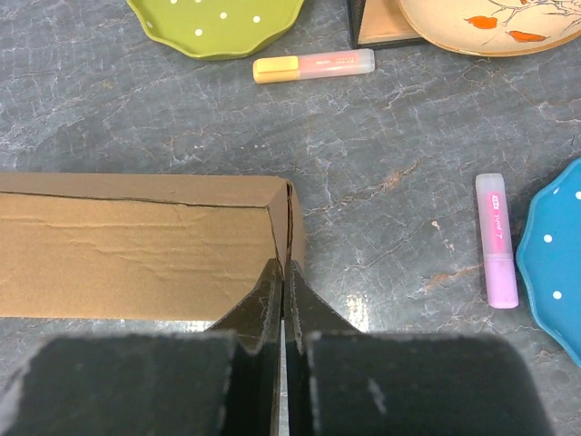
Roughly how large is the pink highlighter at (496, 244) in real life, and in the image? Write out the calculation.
True size ≈ 11.7 cm
Edge pixels: (488, 174), (504, 308)
Size in the image = √((504 − 488)² + (308 − 174)²) = 135 px
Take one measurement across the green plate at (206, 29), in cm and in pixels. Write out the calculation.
True size ≈ 14.3 cm
Edge pixels: (143, 29), (287, 29)
Size in the image = 287 − 143 = 144 px
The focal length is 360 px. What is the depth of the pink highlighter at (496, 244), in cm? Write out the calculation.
Distance = focal length × true size / size in the image = 360 × 11.7 / 135 = 31.2 cm
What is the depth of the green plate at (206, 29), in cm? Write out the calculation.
Distance = focal length × true size / size in the image = 360 × 14.3 / 144 = 35.8 cm
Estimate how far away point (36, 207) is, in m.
0.15
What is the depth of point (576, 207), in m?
0.31
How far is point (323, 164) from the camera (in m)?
0.34
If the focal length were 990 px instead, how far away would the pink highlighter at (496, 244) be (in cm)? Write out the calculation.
Distance = focal length × true size / size in the image = 990 × 11.7 / 135 = 85.8 cm
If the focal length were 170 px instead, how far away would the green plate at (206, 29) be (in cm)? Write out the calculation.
Distance = focal length × true size / size in the image = 170 × 14.3 / 144 = 16.9 cm
